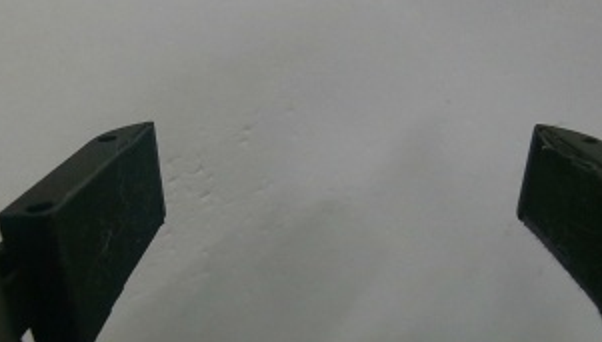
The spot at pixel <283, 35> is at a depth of 6.5 inches.
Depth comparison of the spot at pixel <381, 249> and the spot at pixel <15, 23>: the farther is the spot at pixel <15, 23>.
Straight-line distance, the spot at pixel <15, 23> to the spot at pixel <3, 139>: 2.0 inches.
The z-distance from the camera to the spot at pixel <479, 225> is 5.3 inches.
